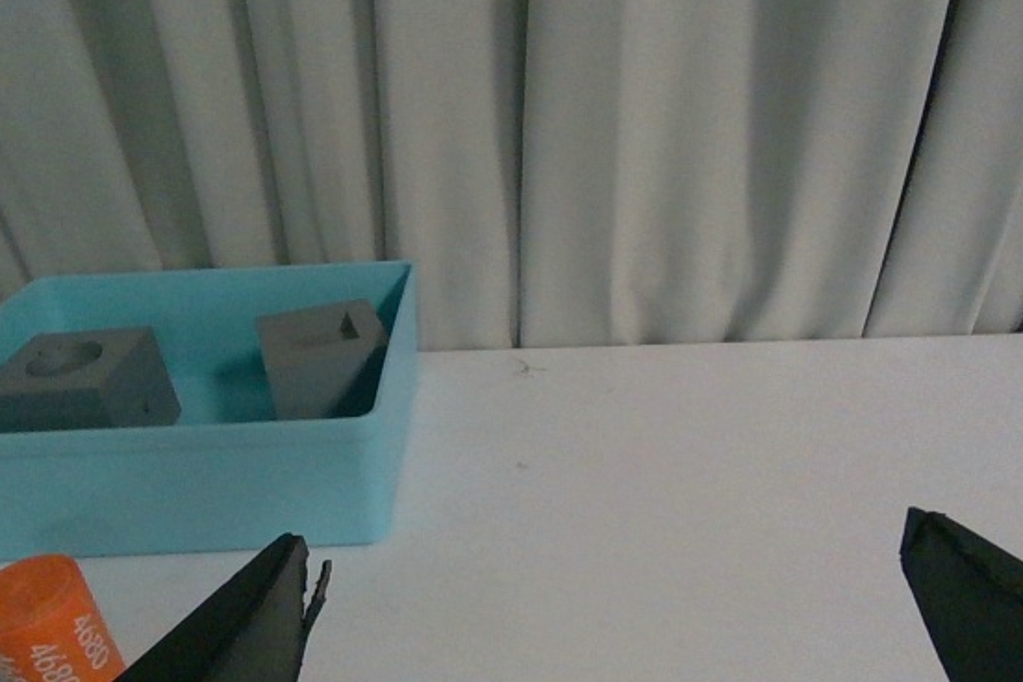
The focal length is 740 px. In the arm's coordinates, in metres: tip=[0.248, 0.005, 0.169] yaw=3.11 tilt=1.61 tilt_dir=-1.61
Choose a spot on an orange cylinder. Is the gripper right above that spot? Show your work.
Orange cylinder: pixel (36, 616)
Where the gripper would land: below the image
Error right in the image ≈ -0.229 m
Error up in the image ≈ 0.162 m
Image right, in the arm's axes = (cos(yaw), sin(yaw)) = (cos(3.11), sin(3.11)) = (-1.000, 0.032)
Image up, in the arm's axes = (-sin(yaw), cos(yaw)) = (-0.032, -1.000)
Move = error right × image right + error up × image up = -0.229 × (-1.000, 0.032) + 0.162 × (-0.032, -1.000) = (0.224, -0.169) m
Goal = tip + move = (0.248, 0.005) + (0.224, -0.169) = (0.472, -0.164) m
Length of the move = √(0.224² + (-0.169)²) = 0.281 m
Lined up (within 0.02 m)? 0.281 ≥ 0.02, so no
